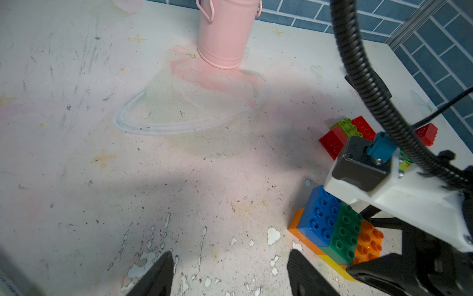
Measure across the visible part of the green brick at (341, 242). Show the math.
Physical size ≈ 6.2 cm
Edge pixels: (333, 259), (357, 213)
Size in the image = √((357 - 333)² + (259 - 213)²) = 52 px
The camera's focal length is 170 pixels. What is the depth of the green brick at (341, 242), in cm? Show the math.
Distance = focal length · physical size / size in the image = 170 · 6.2 / 52 = 20.3 cm
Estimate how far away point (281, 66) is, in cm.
36.7
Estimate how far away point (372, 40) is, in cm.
57.8
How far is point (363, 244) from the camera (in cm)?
19.8
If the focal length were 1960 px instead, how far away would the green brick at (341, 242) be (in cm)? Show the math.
Distance = focal length · physical size / size in the image = 1960 · 6.2 / 52 = 233.7 cm
